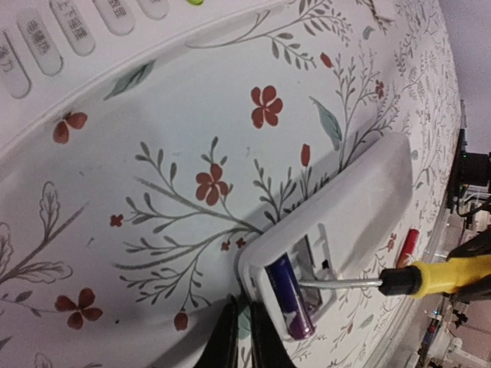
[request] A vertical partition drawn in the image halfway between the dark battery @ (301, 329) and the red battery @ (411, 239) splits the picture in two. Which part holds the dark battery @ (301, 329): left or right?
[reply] left
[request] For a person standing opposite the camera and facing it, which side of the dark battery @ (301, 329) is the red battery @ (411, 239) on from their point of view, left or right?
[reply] left
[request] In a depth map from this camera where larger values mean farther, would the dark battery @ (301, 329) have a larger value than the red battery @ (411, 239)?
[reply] no
